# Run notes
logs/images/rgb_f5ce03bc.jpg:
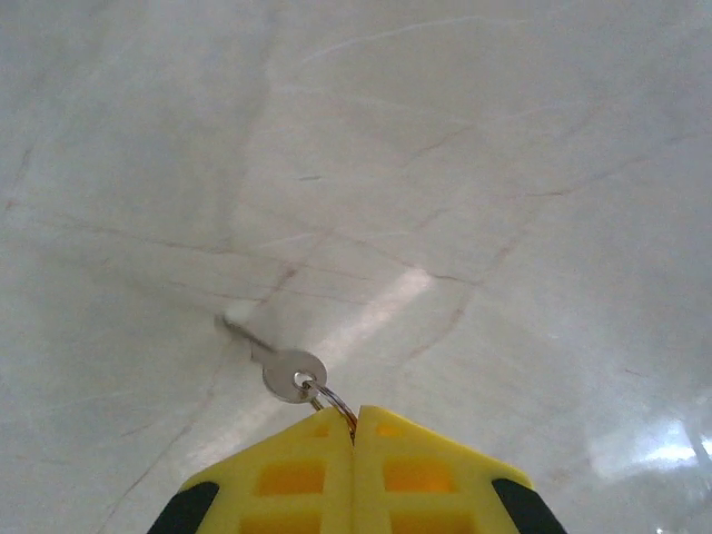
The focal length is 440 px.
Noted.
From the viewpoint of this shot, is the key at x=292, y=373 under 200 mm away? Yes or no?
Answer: yes
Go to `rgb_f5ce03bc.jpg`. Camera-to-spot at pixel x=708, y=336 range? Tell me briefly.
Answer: That's 188 mm.
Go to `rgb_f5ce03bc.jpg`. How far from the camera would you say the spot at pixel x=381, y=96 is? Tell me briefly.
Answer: Its depth is about 106 mm.
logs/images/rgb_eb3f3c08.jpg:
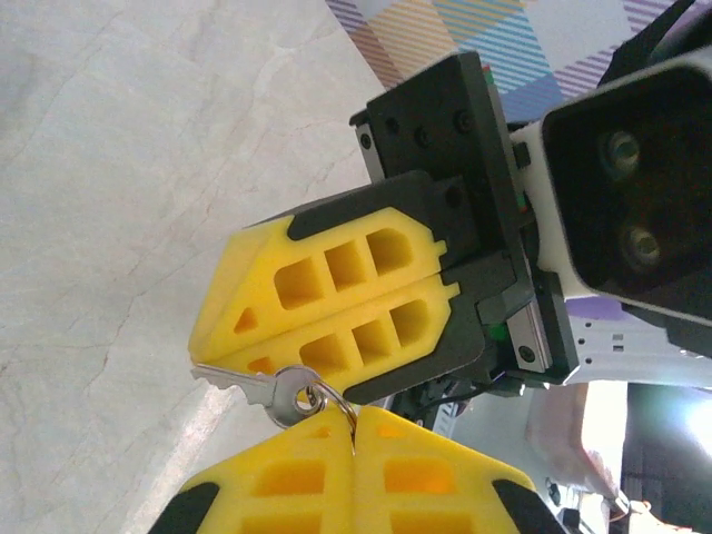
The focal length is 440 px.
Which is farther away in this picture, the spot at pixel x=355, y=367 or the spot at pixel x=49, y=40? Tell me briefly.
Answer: The spot at pixel x=49, y=40 is more distant.
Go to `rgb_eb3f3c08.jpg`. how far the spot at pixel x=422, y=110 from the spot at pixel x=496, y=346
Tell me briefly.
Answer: I'd say 82 mm.
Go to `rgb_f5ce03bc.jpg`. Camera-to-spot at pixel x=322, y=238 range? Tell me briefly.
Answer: 109 mm from the camera.
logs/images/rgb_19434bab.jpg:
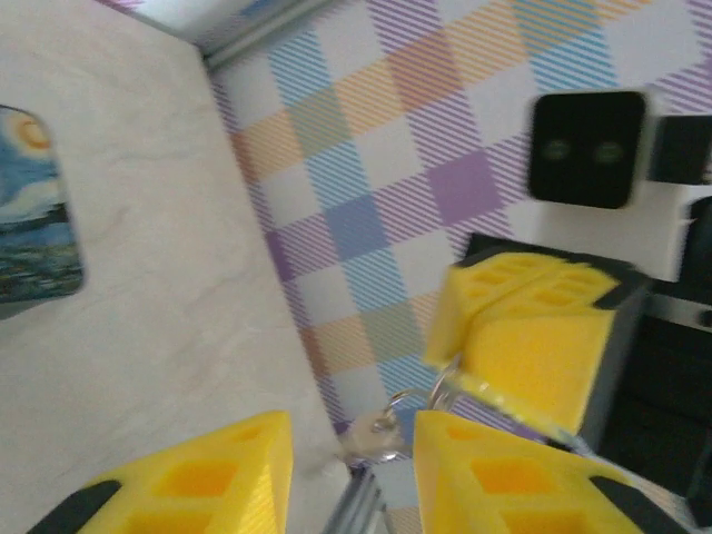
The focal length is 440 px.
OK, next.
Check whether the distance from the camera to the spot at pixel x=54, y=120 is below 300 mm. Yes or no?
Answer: no
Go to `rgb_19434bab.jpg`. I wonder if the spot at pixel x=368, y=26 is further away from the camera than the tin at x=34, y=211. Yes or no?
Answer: yes
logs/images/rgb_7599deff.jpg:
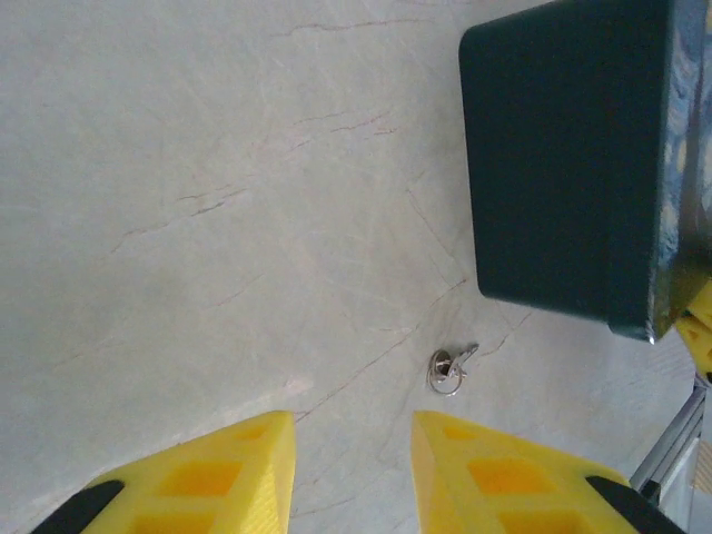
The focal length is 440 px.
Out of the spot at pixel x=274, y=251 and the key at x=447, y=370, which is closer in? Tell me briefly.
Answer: The spot at pixel x=274, y=251 sits closer.
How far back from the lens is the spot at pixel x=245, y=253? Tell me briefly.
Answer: 132 mm, roughly.
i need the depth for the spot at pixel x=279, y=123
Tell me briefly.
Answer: Maybe 133 mm.
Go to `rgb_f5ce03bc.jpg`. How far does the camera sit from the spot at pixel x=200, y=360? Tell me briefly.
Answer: Around 104 mm.
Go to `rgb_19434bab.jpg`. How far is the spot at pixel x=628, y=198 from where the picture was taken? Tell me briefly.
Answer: Close to 155 mm.
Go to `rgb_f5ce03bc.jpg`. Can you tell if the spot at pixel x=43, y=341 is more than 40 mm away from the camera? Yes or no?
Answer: yes
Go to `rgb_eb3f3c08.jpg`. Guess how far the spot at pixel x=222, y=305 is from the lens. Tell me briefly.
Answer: Approximately 100 mm.
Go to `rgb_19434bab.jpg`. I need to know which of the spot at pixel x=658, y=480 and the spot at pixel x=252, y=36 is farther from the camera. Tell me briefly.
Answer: It's the spot at pixel x=252, y=36.
